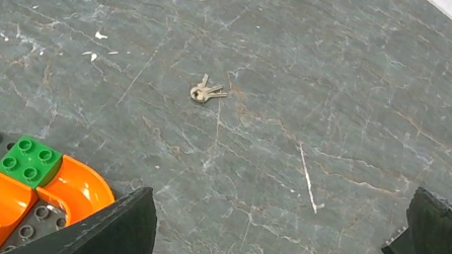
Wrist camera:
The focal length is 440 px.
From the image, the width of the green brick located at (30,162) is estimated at 36 mm.
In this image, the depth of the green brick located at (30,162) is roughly 305 mm.
